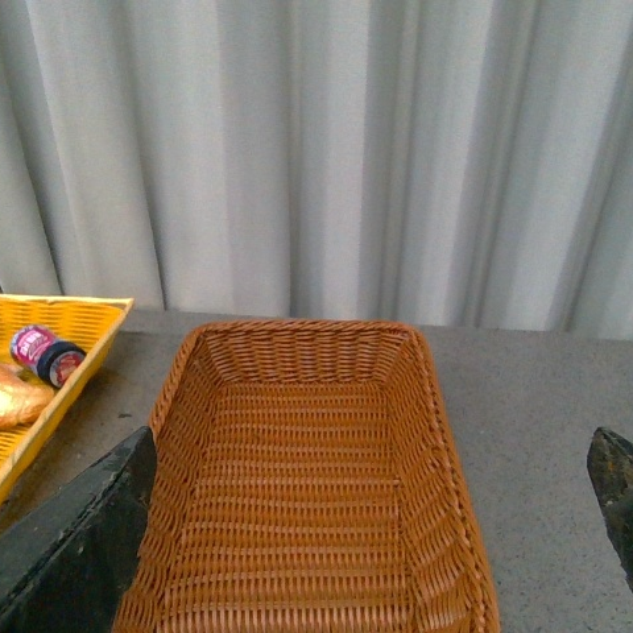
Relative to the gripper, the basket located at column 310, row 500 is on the left.
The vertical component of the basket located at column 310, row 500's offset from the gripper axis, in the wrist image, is 0.266 m down.
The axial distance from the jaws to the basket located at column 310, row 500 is 0.219 m.
